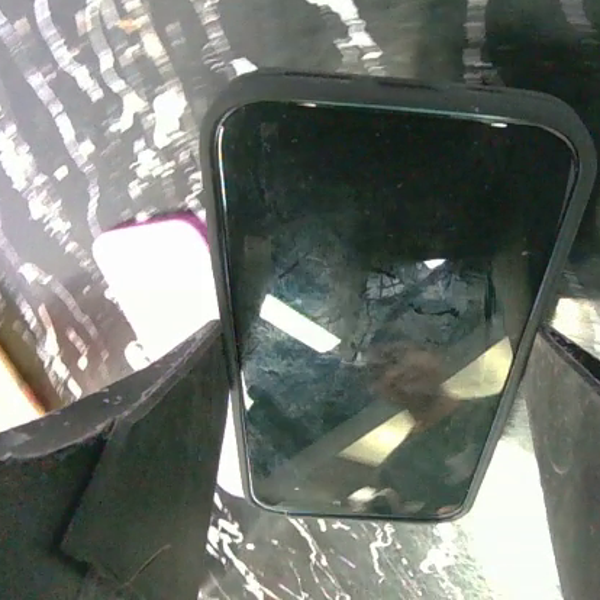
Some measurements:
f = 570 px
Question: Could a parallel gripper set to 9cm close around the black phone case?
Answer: Yes.

